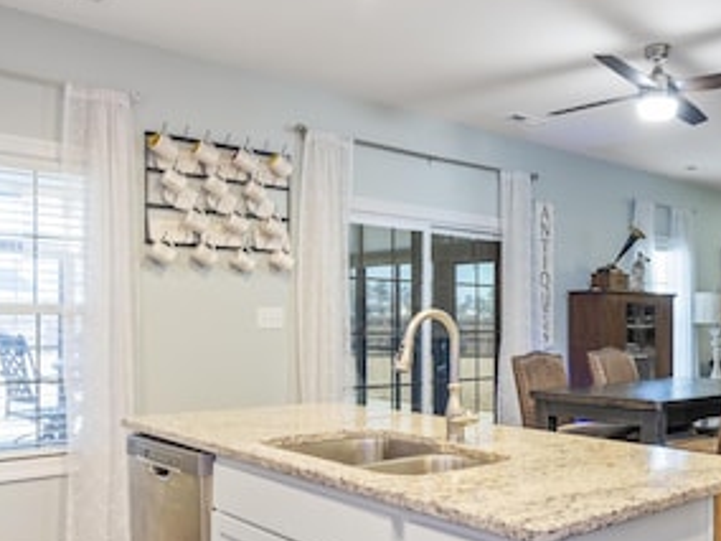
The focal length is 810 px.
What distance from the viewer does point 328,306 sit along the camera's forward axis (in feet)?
16.2

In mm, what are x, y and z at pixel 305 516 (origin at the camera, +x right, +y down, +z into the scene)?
(-128, 610, 1996)

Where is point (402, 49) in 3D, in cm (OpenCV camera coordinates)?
(24, -115, 436)

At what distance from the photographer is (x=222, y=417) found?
298 centimetres

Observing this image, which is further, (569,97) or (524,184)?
(524,184)

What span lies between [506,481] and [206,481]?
3.59ft

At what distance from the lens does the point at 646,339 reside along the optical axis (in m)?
6.59

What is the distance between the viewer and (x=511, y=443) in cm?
225

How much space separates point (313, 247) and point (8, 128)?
1646mm

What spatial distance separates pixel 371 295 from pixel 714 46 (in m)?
2.56

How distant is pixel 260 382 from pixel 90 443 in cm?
99

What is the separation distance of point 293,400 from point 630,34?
108 inches

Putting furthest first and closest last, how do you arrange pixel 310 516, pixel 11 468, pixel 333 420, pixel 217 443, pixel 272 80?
pixel 272 80 → pixel 11 468 → pixel 333 420 → pixel 217 443 → pixel 310 516

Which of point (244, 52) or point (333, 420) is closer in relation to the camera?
point (333, 420)

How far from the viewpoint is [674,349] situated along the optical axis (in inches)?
281

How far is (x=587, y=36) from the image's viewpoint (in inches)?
159

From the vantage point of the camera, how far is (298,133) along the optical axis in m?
5.02

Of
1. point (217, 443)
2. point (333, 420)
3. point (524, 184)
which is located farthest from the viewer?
point (524, 184)

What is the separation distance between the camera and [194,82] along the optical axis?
4666 millimetres

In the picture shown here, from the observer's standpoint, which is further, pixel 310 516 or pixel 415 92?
pixel 415 92

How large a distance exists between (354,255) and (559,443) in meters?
3.19

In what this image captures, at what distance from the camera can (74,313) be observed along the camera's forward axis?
418cm

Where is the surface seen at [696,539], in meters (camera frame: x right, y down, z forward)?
(0.73, 0.58, 1.63)
